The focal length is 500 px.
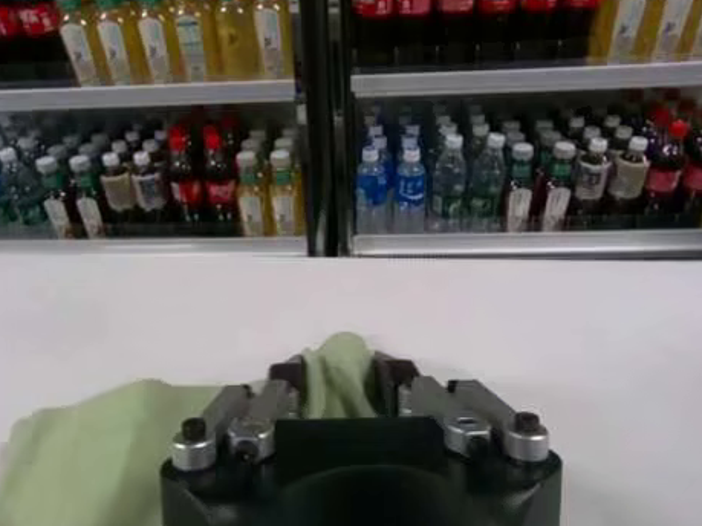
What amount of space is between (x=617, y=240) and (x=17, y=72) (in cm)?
125.9

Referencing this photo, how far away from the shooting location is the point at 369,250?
1076mm

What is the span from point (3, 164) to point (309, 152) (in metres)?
0.677

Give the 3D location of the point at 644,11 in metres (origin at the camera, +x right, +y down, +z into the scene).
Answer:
(0.514, -0.440, 0.888)

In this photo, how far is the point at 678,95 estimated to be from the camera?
43.86 inches

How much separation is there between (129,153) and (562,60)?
90.4 cm

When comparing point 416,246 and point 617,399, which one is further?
point 416,246

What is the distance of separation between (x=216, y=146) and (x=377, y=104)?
0.383m

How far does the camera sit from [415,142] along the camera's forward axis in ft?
3.512

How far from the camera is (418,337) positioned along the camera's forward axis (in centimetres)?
24.2

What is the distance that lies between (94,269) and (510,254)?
911 mm

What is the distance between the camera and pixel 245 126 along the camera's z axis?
1.163m

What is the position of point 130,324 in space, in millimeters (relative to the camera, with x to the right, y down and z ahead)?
(-114, 32, 253)

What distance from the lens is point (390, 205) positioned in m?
1.087

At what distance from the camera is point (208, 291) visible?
27.5 centimetres

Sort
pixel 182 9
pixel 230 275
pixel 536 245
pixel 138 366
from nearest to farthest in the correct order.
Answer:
pixel 138 366 < pixel 230 275 < pixel 182 9 < pixel 536 245

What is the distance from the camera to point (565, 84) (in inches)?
36.24

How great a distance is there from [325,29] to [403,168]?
32.4cm

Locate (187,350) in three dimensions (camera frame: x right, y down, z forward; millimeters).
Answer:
(-79, 42, 238)

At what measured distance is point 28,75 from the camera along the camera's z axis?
96.2 cm

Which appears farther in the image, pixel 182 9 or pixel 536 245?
pixel 536 245

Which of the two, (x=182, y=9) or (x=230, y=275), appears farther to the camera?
(x=182, y=9)

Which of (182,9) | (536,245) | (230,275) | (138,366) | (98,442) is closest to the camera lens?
(98,442)
